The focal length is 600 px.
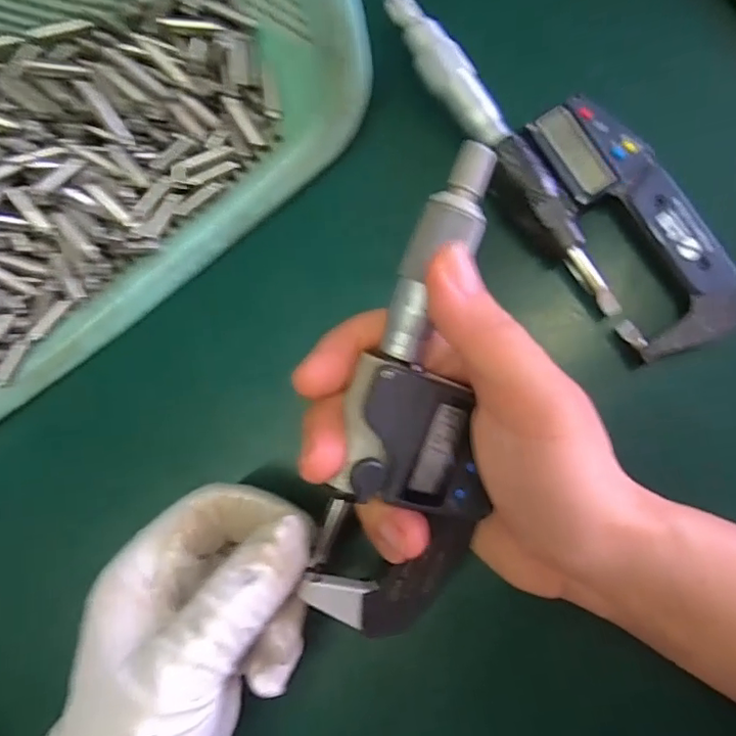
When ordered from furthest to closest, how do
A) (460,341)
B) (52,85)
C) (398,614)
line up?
(52,85) > (398,614) > (460,341)

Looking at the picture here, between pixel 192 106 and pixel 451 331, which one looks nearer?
pixel 451 331

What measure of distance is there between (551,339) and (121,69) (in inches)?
8.00

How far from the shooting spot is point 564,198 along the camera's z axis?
22.9 cm

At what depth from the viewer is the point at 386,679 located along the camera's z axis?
252mm

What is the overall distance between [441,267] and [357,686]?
0.605ft

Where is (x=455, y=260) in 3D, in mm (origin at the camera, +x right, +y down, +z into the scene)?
(25, -30, 167)

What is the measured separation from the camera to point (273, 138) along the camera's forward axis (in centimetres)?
25.3

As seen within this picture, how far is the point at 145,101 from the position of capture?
0.799 feet

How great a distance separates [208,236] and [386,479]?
136mm

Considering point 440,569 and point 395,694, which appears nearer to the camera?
point 440,569

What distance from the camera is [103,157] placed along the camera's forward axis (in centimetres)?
25.0

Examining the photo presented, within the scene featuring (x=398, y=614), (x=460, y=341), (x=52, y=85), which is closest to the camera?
(x=460, y=341)

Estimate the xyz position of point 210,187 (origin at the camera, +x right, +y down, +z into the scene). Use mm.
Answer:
(-63, -73, 253)

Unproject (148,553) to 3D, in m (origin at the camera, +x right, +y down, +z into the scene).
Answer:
(-0.071, 0.061, 0.201)

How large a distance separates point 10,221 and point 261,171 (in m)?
0.098

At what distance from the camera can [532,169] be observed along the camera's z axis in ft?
0.759

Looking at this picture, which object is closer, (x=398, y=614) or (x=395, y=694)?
(x=398, y=614)

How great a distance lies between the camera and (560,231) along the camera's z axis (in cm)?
23.0

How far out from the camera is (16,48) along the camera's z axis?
23.9 centimetres

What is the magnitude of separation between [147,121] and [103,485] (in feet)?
0.688

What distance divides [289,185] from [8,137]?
0.104 m

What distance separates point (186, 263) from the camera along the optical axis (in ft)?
0.852
